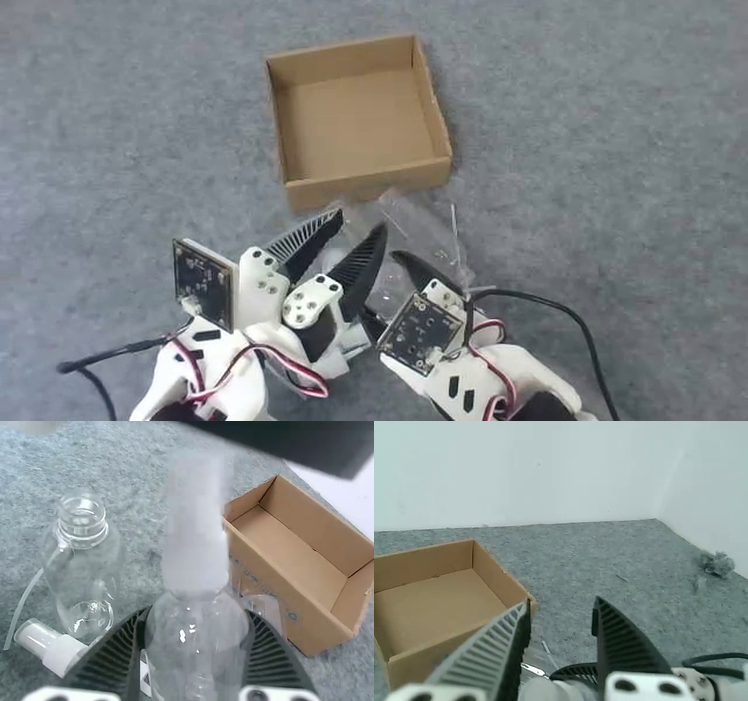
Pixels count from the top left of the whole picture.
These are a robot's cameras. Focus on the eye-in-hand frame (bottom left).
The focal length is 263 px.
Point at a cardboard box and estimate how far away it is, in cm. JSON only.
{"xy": [298, 561], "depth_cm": 30.4}
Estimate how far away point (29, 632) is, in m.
0.170
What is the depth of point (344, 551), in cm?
30.2
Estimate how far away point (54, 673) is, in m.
0.167
